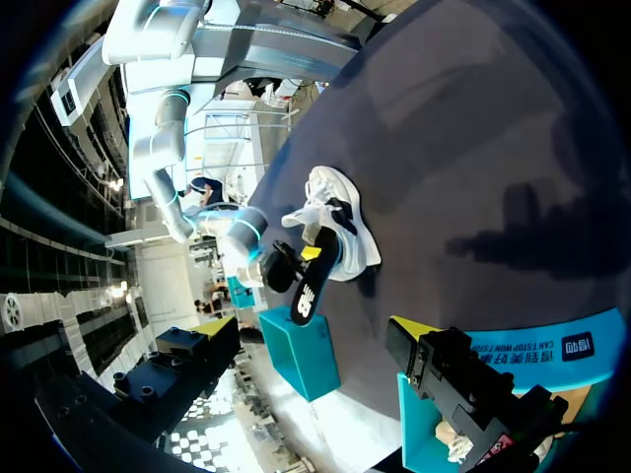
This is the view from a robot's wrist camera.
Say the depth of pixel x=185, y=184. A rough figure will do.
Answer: 71 inches.
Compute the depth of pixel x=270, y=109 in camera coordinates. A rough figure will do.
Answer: 102 inches.
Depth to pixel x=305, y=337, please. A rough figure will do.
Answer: 24 inches.
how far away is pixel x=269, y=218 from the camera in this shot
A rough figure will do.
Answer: 38 inches.
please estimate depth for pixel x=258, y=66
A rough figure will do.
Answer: 24 inches.
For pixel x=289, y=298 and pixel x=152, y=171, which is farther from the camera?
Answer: Pixel x=289, y=298.
